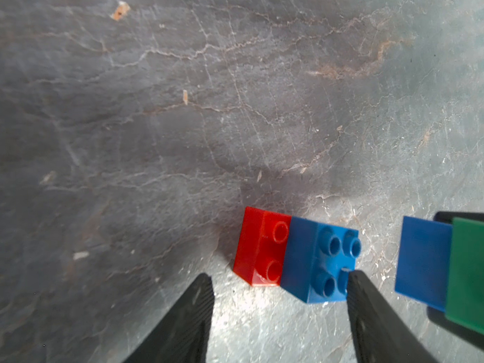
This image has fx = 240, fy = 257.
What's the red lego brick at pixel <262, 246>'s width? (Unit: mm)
24
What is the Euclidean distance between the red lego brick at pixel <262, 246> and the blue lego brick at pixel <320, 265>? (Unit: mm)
27
